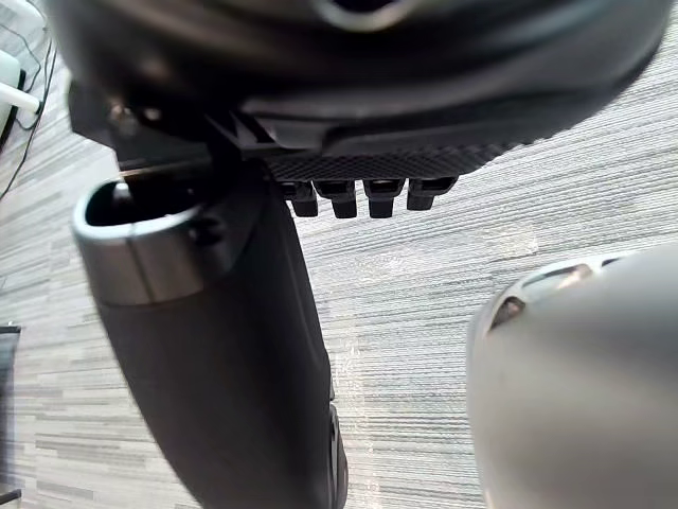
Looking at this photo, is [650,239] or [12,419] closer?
[650,239]

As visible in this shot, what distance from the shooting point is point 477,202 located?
55.7cm

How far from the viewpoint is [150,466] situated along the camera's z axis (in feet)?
2.550

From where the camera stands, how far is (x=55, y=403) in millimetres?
949

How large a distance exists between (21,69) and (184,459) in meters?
2.003

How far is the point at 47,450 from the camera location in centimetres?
94.4

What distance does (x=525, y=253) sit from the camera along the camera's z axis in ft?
1.698

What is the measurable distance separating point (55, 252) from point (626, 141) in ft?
4.910

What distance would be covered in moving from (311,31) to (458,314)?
0.556 meters

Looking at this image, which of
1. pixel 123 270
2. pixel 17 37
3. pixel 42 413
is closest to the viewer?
pixel 123 270

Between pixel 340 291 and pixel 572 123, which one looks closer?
pixel 572 123

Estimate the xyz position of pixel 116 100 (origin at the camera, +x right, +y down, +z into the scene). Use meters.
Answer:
(-0.032, -0.022, 0.044)

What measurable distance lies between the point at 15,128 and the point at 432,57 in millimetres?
1914

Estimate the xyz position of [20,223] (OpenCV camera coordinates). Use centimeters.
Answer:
(-119.9, -13.3, 116.1)

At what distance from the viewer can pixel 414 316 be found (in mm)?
574

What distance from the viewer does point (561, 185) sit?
1.680 ft

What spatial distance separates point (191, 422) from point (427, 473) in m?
0.605

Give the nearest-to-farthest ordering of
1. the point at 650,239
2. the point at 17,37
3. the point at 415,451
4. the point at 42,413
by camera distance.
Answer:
the point at 650,239, the point at 415,451, the point at 42,413, the point at 17,37

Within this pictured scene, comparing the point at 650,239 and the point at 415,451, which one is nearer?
the point at 650,239

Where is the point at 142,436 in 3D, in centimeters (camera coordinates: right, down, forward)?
(-51.0, 44.3, 80.0)

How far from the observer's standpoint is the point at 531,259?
514mm

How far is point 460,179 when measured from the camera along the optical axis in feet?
1.876

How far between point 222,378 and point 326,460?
0.039 meters
